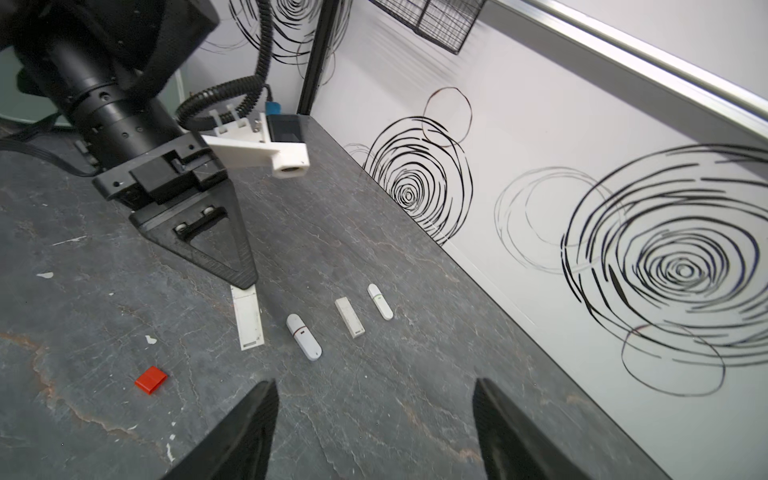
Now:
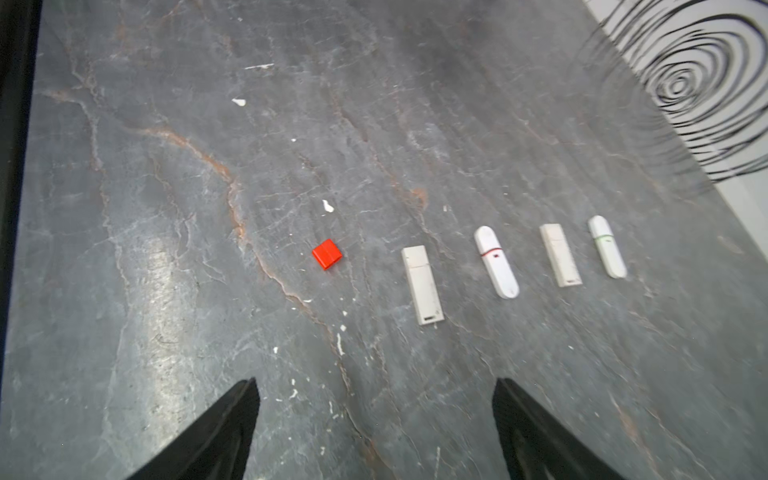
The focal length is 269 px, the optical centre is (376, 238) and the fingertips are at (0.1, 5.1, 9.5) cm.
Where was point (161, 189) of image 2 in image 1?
out of view
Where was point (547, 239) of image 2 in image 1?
[340, 309]
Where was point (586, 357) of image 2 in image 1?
[377, 379]
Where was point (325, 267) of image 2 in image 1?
[149, 391]
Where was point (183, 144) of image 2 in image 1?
out of view
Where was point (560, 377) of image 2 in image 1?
[360, 400]
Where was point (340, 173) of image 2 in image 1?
[162, 309]
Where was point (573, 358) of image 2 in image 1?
[368, 383]
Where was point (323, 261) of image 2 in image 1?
[147, 387]
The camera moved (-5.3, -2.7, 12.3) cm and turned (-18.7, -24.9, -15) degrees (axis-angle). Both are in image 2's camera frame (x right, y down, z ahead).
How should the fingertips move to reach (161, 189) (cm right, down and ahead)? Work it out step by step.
Same point in image 1: out of view, so can't triangulate
Depth: about 19.2 cm
Right of the camera: about -15.4 cm
Down from the camera: about -3.3 cm
Offset = (right, down, depth) - fingertips = (-15.4, -3.3, 19.2) - (0.1, 5.1, 9.5) = (-15.5, -8.4, 9.7) cm
Between the fingers? no
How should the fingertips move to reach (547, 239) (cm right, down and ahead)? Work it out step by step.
Same point in image 1: (340, 309)
Lens distortion: small
With the camera's turn undone = (340, 309) rotated by (18.7, 24.9, 15) degrees = (453, 224)
Disparity in x = 453 - 547 = -94 px
Pixels from centre = 453 - 376 = 77 px
Depth = (focal length * move right - pixels from centre * move ahead) / disparity = (269 * (-5.3) - 77 * 12.3) / (-94) = (-1425.7 - 947.1) / (-94) = -2372.8 / (-94) = 25.2 cm
Right of the camera = (x - centre x) * depth / focal length = (547 - 376) * 25.2 / 269 = 16.0 cm
Down from the camera = (y - centre y) * depth / focal length = (239 - 238) * 25.2 / 269 = 0.1 cm
Offset = (right, down, depth) - fingertips = (16.0, 0.1, 25.2) - (0.1, 5.1, 9.5) = (15.9, -5.0, 15.7) cm
Between the fingers? no
